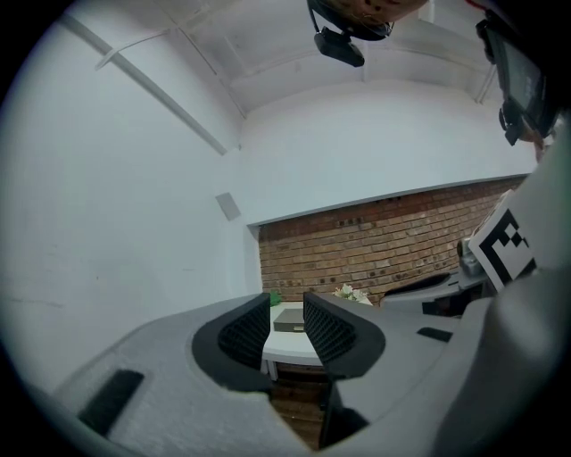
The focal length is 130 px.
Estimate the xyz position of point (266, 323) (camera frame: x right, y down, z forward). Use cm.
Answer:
(-1.6, 8.0, 9.7)

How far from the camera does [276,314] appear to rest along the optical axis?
727mm

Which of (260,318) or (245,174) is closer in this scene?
(260,318)

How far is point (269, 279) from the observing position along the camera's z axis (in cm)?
107.5

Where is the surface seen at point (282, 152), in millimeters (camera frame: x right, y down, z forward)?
(-26, -693, 1152)

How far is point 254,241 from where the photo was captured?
1159 millimetres

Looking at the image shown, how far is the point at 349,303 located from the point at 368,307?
0.043 feet

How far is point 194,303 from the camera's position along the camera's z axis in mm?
632

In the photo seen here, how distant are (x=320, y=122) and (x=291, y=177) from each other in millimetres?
687

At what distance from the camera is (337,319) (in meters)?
0.07

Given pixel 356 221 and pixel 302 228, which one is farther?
pixel 302 228

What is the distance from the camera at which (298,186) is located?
101.7cm

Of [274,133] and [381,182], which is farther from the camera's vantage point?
[274,133]

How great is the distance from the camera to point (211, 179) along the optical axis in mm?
977

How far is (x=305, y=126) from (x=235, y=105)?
1.09 meters

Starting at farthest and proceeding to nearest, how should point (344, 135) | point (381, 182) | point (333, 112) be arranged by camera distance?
point (333, 112), point (344, 135), point (381, 182)

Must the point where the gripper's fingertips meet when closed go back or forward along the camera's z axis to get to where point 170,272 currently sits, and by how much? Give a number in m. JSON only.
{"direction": "forward", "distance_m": 0.445}

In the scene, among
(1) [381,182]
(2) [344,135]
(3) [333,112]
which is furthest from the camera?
(3) [333,112]

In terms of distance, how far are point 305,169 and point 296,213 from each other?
0.38 m

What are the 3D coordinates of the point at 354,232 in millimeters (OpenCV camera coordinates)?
(522, 43, 944)

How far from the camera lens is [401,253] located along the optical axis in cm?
78.3

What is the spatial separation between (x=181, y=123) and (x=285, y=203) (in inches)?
40.30

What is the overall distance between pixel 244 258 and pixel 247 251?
2.80 inches

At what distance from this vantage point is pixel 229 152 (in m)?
1.14

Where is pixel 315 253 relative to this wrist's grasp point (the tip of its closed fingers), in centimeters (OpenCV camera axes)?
(22.4, 14.9, 89.9)

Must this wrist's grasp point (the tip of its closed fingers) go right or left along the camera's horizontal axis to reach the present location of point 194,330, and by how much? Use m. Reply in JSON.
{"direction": "left", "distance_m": 0.054}

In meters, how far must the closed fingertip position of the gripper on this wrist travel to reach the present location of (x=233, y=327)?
0.06
